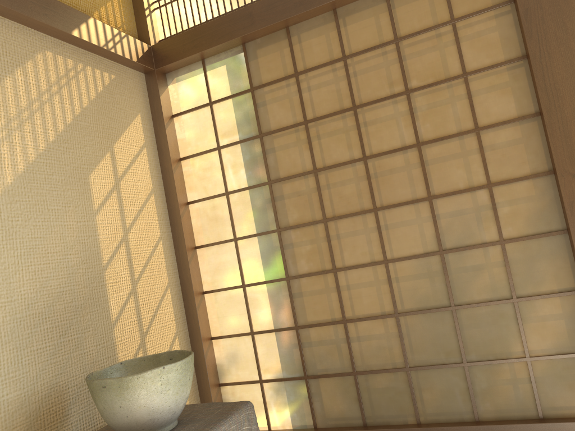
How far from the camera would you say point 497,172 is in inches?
84.6

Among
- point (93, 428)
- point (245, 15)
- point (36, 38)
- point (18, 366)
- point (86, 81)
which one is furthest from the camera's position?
point (245, 15)

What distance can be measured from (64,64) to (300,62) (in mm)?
1101

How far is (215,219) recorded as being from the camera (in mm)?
2693

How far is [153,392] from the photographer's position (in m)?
1.55

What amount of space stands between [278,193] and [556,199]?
1258 millimetres

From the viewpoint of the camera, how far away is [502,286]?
2.14m

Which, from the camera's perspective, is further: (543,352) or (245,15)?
(245,15)

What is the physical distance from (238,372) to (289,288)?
0.55 m

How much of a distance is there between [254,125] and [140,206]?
28.1 inches

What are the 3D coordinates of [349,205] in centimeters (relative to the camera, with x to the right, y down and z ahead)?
(30, -5, 240)

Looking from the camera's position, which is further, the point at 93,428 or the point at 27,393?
the point at 93,428

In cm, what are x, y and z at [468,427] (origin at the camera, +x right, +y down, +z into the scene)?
(78, 91, 215)

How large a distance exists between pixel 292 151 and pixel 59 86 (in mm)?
1100

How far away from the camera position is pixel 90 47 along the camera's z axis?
235 cm

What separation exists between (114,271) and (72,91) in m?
0.83

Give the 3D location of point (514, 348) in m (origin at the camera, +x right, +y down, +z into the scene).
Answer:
(0.96, 0.57, 2.12)

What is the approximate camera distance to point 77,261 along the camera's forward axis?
6.76ft

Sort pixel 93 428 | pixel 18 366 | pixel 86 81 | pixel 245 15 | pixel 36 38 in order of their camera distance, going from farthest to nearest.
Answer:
pixel 245 15 > pixel 86 81 > pixel 36 38 > pixel 93 428 > pixel 18 366

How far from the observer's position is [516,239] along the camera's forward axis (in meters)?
2.11

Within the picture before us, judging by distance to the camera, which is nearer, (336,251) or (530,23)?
(530,23)

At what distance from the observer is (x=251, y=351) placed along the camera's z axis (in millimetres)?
2608

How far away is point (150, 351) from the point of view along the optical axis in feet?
7.71
